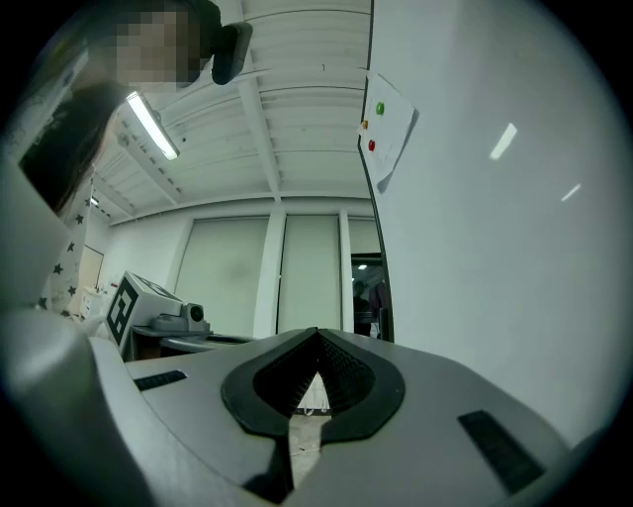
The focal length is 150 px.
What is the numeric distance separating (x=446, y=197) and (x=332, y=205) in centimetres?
195.6

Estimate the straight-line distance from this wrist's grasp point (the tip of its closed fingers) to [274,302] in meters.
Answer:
1.746

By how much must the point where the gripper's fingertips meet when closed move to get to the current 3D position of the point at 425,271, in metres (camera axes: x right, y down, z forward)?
(0.146, -0.027, 0.062)

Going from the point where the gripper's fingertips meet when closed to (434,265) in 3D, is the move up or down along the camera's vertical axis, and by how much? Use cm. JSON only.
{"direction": "up", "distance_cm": 3.6}

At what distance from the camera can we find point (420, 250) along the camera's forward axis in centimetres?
18.0

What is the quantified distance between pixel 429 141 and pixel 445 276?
6.36 inches

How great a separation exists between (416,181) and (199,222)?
9.871 ft

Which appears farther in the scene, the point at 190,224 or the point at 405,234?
the point at 190,224

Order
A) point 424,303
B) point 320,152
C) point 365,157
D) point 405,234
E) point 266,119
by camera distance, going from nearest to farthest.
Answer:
point 424,303 < point 405,234 < point 365,157 < point 266,119 < point 320,152

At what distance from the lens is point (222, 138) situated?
1.311 metres

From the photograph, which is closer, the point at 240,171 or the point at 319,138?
the point at 319,138

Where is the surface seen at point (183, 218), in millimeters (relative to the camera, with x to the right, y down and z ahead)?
(-2352, -578, 2063)

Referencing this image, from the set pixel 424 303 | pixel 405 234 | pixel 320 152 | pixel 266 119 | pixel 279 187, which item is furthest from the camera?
pixel 279 187

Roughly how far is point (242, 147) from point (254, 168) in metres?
0.326

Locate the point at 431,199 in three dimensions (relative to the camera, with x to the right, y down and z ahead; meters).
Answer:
(0.137, -0.063, 0.150)

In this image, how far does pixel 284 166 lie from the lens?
1.732 m

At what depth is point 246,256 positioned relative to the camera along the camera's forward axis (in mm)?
1953

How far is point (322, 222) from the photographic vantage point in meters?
2.097

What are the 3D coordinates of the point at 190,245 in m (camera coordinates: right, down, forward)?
(-2.128, -0.106, 2.050)

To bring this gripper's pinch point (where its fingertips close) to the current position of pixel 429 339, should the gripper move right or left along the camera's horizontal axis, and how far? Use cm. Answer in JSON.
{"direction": "right", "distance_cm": 14.6}

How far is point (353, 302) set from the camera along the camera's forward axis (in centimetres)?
182.4

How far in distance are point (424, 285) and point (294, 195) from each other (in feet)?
6.574

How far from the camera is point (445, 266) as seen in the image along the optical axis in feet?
0.434

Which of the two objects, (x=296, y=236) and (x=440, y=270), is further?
(x=296, y=236)

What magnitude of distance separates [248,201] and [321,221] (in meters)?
1.146

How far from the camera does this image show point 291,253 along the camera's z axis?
6.471 ft

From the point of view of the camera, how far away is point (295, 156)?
1.604 m
